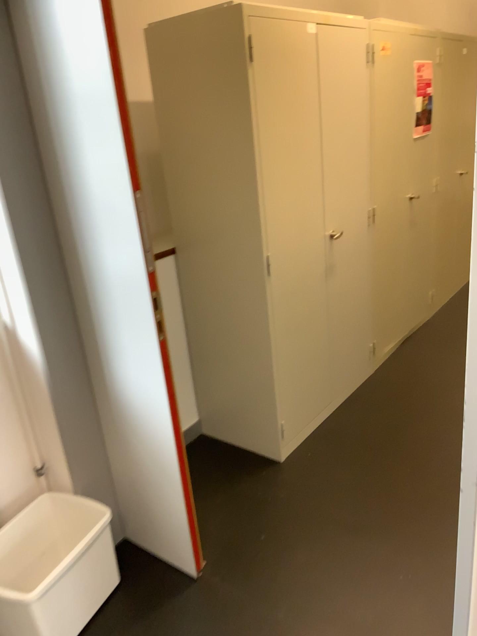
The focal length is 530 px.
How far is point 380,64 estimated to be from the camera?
277 centimetres

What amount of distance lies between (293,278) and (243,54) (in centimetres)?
92

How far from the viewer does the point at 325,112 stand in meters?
2.39

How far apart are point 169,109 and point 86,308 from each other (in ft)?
3.09

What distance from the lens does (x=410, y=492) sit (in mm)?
2215

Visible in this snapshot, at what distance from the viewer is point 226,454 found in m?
2.59

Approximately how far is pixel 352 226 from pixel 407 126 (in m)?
0.86

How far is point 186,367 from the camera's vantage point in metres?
2.61

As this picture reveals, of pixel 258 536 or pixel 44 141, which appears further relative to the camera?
pixel 258 536

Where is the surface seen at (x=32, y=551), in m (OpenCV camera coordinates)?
(-0.74, 0.86, 1.91)

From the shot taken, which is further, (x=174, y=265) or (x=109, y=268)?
(x=174, y=265)

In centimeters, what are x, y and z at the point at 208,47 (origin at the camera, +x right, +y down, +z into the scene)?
(-10, -96, 193)

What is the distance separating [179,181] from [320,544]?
155 centimetres

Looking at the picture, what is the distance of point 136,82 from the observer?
217 cm

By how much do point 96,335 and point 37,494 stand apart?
740 millimetres

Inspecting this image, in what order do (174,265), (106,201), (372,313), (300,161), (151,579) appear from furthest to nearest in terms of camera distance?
1. (372,313)
2. (174,265)
3. (300,161)
4. (151,579)
5. (106,201)

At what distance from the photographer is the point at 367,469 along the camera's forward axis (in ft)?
7.80

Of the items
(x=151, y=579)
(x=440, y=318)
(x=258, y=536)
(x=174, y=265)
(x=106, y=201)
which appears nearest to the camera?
(x=106, y=201)

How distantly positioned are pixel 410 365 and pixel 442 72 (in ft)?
6.58

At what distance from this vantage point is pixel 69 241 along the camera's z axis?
1646 mm

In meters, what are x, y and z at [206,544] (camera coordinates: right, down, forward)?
(-0.12, 0.90, 2.05)

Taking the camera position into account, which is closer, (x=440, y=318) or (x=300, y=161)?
(x=300, y=161)

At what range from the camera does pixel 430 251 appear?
12.7ft
